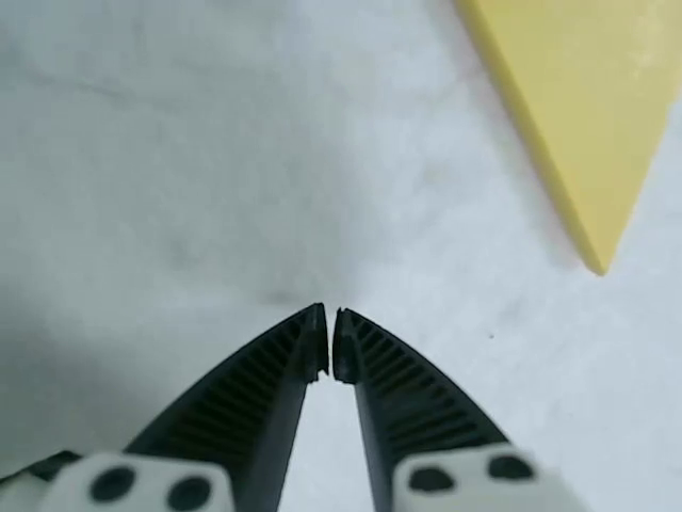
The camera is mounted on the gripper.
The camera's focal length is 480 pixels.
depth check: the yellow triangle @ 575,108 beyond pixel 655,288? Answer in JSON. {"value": false}
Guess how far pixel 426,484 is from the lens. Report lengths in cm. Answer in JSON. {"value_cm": 7.5}
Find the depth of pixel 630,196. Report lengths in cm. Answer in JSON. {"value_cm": 12.1}
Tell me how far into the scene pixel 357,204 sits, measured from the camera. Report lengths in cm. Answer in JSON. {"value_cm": 12.6}
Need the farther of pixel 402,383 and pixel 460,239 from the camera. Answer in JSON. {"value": "pixel 460,239"}
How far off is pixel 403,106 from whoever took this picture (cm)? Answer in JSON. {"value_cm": 11.8}
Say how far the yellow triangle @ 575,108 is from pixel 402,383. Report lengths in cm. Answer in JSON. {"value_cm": 7.6}
